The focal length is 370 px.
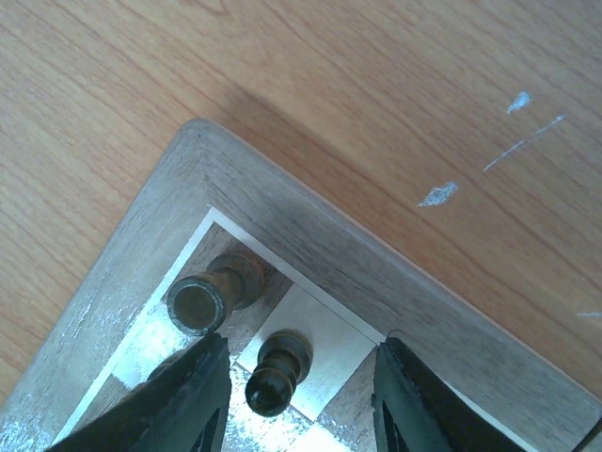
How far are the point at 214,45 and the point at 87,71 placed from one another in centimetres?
5.2

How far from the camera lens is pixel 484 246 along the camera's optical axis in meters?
0.12

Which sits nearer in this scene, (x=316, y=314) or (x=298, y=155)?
(x=316, y=314)

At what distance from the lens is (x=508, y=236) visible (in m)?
0.12

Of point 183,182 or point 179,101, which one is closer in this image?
point 183,182

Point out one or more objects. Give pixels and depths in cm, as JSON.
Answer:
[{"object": "checkered wooden board", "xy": [310, 235], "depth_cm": 10.6}]

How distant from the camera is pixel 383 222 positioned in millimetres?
127

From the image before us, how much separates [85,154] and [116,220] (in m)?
0.03

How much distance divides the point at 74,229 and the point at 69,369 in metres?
0.05

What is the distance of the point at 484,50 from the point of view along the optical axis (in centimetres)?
11.9

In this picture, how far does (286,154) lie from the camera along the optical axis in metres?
0.13

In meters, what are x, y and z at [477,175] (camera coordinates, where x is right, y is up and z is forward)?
(0.059, 0.017, 0.122)

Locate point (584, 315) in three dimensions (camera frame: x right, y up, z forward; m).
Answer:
(0.093, -0.030, 0.120)

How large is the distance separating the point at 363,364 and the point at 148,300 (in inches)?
2.70

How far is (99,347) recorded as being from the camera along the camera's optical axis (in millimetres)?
119

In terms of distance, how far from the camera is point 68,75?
0.461ft

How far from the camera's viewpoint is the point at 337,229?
105mm

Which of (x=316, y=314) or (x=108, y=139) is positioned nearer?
(x=316, y=314)
